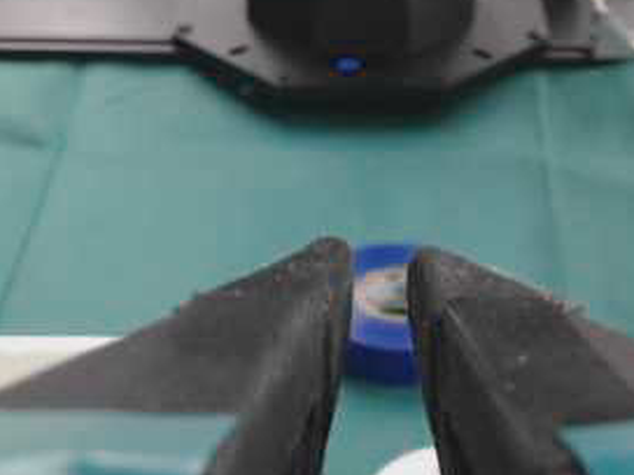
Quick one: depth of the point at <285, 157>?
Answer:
About 73.6 cm
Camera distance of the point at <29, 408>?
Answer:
About 10.6 cm
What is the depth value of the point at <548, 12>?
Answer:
About 88.3 cm
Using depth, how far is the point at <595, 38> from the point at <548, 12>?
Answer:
About 4.6 cm
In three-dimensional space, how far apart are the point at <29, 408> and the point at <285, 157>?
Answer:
About 63.2 cm
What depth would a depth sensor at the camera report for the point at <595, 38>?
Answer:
About 84.8 cm
